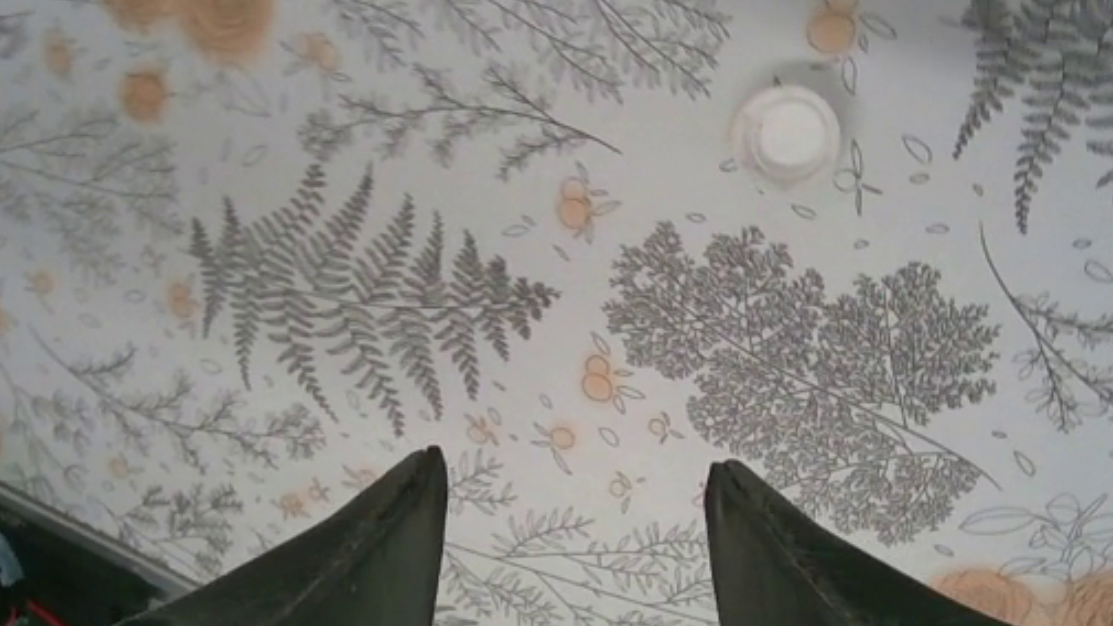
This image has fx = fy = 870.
the small white bottle cap depth = 25.4 cm
estimated width of the small white bottle cap = 2.9 cm
